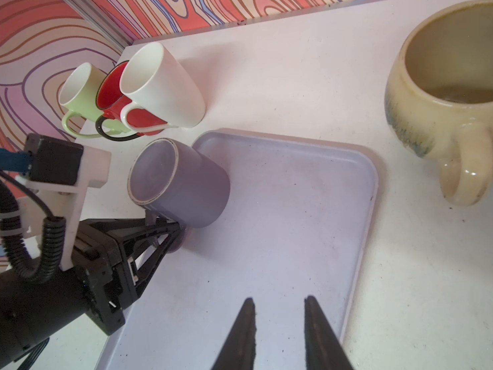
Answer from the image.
When laying out callouts, which side of the purple mug @ column 191, row 186, left or right, is farther from the gripper? -> Left.
In the camera view, is neither 'the gripper is right of the white mug @ column 162, row 86' nor 'the white mug @ column 162, row 86 is left of the gripper' false? -> Yes.
